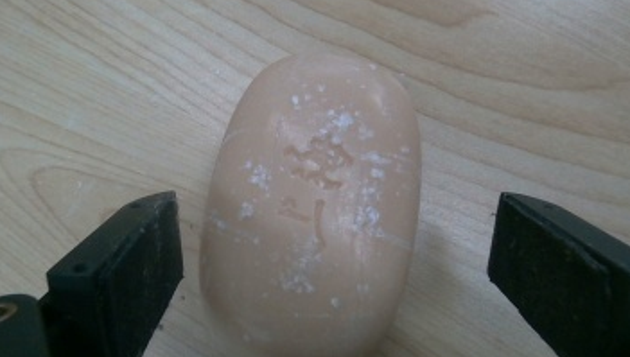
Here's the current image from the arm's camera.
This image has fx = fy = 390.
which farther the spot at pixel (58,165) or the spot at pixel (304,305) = The spot at pixel (58,165).
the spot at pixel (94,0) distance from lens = 0.15 m.
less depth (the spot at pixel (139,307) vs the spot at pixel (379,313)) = The spot at pixel (139,307).
